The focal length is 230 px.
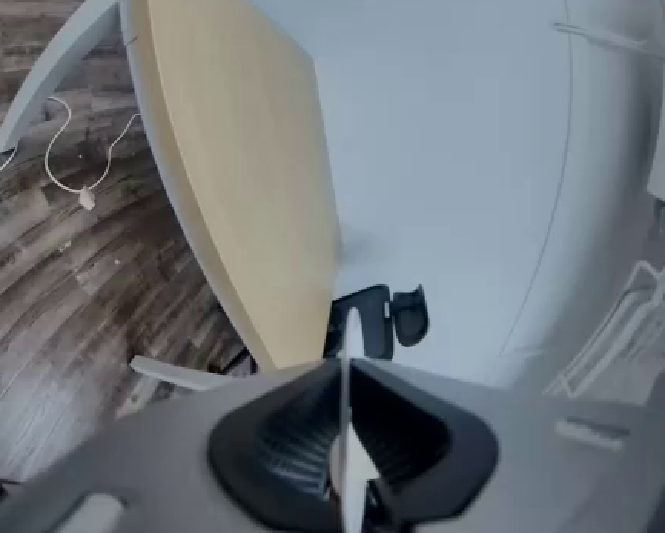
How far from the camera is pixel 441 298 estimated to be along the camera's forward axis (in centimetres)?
152.0

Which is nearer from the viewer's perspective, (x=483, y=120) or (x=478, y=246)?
(x=483, y=120)

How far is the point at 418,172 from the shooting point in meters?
1.117

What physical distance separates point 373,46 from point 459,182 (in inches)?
32.32

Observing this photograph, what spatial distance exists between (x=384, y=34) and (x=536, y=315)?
2.264m

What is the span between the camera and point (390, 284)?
1484 millimetres

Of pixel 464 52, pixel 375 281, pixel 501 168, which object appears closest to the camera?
pixel 464 52

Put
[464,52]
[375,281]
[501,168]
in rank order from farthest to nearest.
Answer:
[375,281]
[501,168]
[464,52]

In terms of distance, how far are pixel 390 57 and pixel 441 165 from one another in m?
0.599

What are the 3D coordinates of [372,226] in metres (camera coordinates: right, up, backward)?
(0.229, 0.227, -1.296)

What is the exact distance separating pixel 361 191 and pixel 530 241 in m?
1.184

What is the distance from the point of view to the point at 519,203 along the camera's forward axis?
1.135 metres

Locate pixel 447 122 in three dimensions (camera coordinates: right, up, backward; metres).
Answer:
(0.584, 0.720, -0.967)

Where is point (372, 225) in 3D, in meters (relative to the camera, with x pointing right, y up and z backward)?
(0.228, 0.235, -1.291)

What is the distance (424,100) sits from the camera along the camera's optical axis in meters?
0.926

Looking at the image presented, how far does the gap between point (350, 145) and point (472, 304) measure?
1368 mm

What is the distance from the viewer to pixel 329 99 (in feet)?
3.158

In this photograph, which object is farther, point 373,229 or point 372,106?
point 373,229

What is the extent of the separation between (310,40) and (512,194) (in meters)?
1.367

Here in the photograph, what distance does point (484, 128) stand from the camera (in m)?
0.955

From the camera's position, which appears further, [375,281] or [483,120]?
[375,281]

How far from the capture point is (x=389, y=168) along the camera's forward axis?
1123 millimetres

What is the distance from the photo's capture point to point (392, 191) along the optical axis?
1183 millimetres
